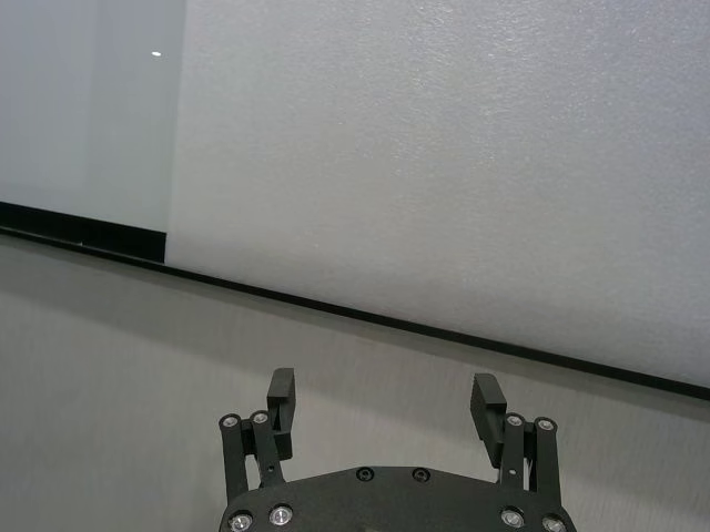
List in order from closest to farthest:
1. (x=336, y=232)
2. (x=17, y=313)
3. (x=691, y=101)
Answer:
(x=691, y=101), (x=336, y=232), (x=17, y=313)

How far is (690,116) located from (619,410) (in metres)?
0.289

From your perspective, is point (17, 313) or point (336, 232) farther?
point (17, 313)

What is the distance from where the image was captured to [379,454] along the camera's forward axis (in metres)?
0.541

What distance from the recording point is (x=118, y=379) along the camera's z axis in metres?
0.689

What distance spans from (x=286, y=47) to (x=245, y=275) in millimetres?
288

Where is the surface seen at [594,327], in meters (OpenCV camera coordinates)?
(0.238, 0.059, 0.432)

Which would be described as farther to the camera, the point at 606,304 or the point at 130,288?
the point at 130,288

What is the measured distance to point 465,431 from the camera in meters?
0.503

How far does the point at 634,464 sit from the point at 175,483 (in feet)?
1.995

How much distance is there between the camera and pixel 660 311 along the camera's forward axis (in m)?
0.411

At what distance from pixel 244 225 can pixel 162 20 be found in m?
0.309

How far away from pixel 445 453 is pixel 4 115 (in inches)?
35.49

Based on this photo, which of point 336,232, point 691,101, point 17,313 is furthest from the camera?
point 17,313

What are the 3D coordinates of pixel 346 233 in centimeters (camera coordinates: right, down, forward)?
(-1.0, -4.2, 52.1)

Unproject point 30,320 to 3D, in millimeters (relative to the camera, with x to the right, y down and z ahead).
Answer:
(-571, 92, 762)

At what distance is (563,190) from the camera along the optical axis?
1.422 ft

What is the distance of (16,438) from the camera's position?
801mm

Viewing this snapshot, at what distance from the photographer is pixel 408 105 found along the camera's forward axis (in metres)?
0.481

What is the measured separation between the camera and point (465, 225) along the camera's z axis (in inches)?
18.55

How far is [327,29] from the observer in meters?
0.505

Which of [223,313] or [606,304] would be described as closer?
[606,304]

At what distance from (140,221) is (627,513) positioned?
0.705m
